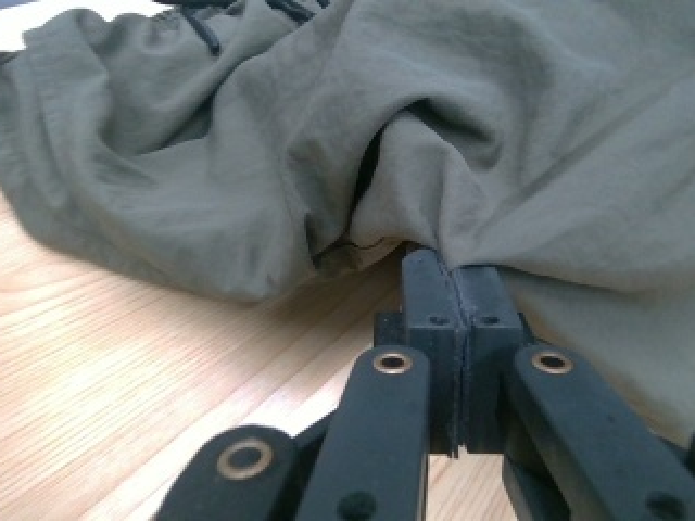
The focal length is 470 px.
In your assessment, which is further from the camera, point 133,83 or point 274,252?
point 133,83

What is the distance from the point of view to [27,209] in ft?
0.73

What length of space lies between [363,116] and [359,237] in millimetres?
45

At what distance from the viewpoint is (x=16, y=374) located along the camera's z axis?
186 millimetres

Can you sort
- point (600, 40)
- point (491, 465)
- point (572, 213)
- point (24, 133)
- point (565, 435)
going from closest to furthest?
point (565, 435) → point (572, 213) → point (600, 40) → point (491, 465) → point (24, 133)

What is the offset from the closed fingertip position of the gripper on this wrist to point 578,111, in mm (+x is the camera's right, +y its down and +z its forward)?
(40, -47, 6)

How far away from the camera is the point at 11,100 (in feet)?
0.74

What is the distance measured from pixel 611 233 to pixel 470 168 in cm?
4.1

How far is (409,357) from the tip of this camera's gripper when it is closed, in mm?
40

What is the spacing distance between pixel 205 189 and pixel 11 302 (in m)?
0.09

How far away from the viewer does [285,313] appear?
0.20 m

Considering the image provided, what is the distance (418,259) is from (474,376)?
0.04 meters

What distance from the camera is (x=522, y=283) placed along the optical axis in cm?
10.7

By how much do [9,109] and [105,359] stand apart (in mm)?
126

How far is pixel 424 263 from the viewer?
106mm

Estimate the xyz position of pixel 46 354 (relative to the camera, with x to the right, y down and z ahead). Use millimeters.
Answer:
(-114, 36, 191)

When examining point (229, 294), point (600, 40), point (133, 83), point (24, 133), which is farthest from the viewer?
point (133, 83)

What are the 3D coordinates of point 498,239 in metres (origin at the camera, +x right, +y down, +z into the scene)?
(0.034, -0.005, 0.104)

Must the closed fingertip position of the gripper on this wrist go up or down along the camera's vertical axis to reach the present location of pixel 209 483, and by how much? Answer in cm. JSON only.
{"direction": "down", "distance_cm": 1.8}

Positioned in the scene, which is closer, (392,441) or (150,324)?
(392,441)

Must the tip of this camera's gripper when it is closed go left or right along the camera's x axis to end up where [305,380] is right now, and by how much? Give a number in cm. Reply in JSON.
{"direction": "left", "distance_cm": 3.7}

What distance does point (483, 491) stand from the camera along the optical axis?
16.0 cm

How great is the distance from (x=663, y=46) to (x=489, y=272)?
0.283 ft

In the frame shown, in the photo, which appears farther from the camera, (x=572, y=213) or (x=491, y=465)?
(x=491, y=465)

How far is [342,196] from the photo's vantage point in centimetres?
15.3

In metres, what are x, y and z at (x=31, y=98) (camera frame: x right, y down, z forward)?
(-0.138, -0.071, 0.220)

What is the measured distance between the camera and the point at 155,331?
0.648ft
